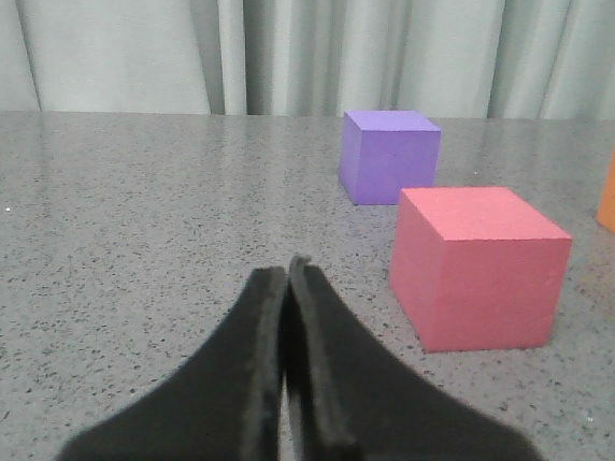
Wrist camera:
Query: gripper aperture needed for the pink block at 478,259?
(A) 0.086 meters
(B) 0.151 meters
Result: A
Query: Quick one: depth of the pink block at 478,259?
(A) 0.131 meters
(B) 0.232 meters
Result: B
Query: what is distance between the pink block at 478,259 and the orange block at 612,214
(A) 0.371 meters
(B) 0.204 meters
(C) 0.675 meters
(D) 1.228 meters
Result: B
